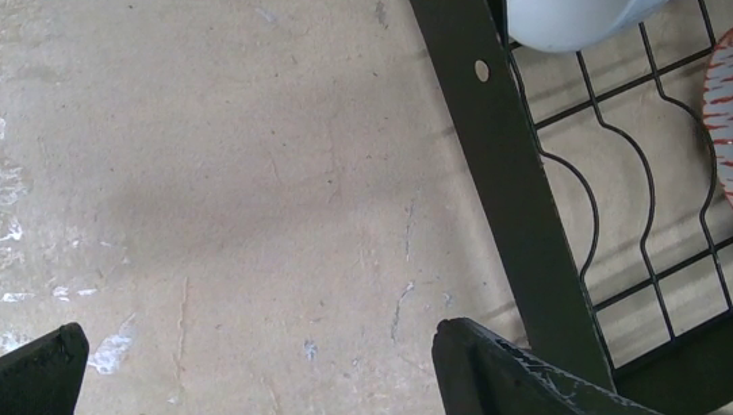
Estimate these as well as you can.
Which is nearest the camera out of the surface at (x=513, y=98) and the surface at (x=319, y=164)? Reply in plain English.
The surface at (x=513, y=98), it seems.
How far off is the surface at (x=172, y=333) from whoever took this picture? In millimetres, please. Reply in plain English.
About 243 millimetres.
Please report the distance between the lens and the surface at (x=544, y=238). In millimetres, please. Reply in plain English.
It's roughly 223 millimetres from the lens.
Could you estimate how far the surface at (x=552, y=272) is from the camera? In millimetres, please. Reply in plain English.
Looks like 226 millimetres.
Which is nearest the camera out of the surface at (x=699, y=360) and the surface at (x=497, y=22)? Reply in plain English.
Pretty sure it's the surface at (x=497, y=22).
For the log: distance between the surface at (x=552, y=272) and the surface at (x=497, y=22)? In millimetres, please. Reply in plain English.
I get 93 millimetres.
